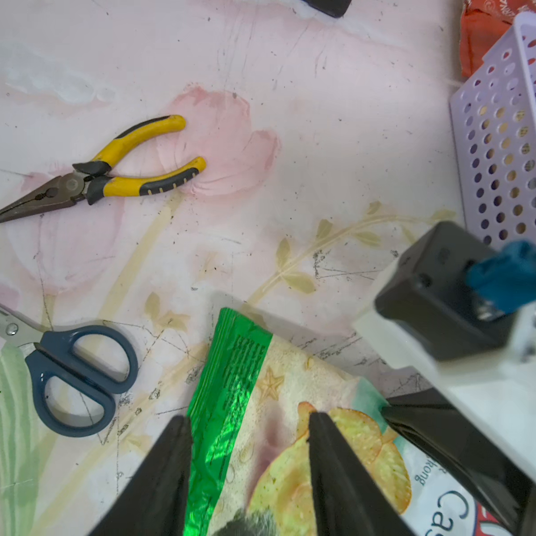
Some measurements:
left-right and up-down from the gripper's centerline to the basket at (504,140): right by 8.6 inches / up by 2.3 inches
